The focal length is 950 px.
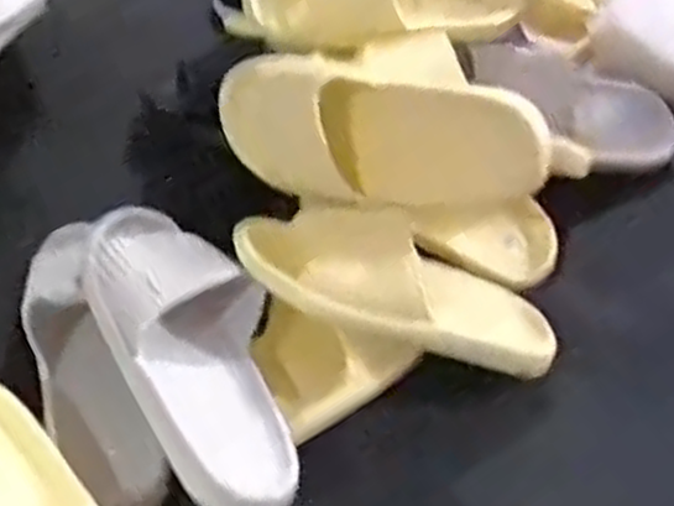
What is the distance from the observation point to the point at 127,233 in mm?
734

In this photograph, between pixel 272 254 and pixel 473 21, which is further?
pixel 473 21

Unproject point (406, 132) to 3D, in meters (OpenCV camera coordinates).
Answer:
(0.050, -0.089, 0.701)

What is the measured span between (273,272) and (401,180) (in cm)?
12.6

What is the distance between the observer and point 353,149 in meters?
0.725

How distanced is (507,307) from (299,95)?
0.766ft

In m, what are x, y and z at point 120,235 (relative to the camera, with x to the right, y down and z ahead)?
(-0.168, -0.013, 0.723)

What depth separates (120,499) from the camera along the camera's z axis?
647 millimetres

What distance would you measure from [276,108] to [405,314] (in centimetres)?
18.9

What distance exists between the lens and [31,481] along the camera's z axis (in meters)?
0.610

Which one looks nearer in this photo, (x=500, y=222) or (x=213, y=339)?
(x=213, y=339)

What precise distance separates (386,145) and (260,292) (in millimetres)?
145

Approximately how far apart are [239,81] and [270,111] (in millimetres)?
37

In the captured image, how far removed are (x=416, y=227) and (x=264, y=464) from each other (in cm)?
24.7

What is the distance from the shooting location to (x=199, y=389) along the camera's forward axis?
2.132 ft

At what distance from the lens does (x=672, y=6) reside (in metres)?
0.914

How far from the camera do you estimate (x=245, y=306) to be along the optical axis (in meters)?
0.704

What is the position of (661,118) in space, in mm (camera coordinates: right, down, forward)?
(304, -129, 921)

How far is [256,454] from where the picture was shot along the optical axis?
24.20 inches

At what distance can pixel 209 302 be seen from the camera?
70.2 centimetres
